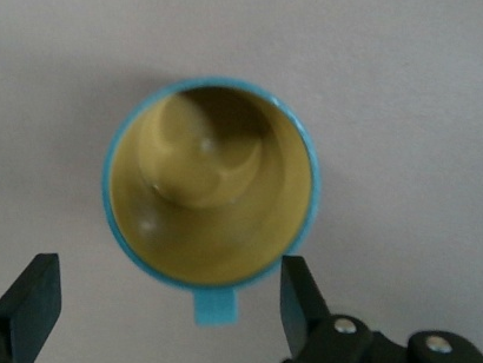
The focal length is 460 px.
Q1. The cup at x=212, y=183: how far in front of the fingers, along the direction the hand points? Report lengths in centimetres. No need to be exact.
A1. The remaining forward travel before the fingers are even with the cup at x=212, y=183 is 11 centimetres.

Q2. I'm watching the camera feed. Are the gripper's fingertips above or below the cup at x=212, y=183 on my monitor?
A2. In the image, the gripper's fingertips are below the cup at x=212, y=183.

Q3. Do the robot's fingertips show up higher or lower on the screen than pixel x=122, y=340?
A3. The robot's fingertips are higher in the image.

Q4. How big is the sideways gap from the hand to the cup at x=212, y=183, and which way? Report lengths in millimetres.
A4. The horizontal offset in the image from the tool tip to the cup at x=212, y=183 is 19 millimetres to the right.

